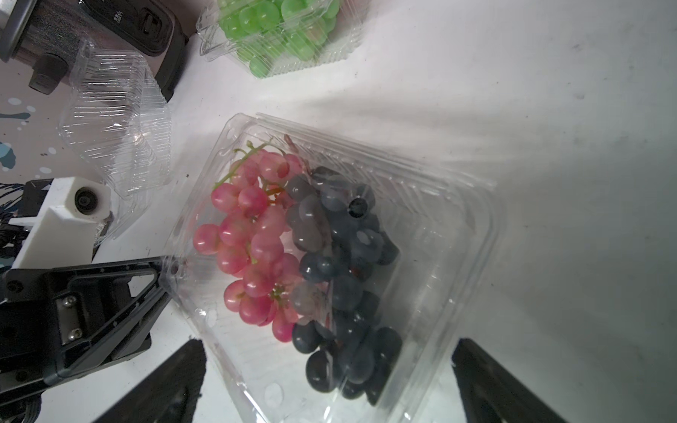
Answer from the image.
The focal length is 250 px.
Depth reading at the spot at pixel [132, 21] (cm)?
34.5
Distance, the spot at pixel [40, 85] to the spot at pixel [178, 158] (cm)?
21.3
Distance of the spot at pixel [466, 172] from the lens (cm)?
15.3
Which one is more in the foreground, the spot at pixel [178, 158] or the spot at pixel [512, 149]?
spot at pixel [512, 149]
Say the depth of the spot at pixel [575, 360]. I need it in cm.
11.3
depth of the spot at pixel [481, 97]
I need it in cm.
15.9
